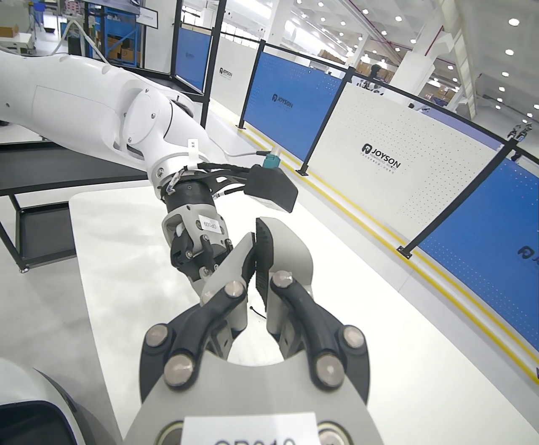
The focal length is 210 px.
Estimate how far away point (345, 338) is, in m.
0.065
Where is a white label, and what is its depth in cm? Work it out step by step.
Pixel: (298, 428)
Endpoints: (182, 428), (317, 428)
Span in pixels = 317 - 182 = 135 px
Real span ~ 3.2 cm
Depth = focal length * real span / span in pixels = 210 * 3.2 / 135 = 5.0 cm
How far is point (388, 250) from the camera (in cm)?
179.0
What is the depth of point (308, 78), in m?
1.949
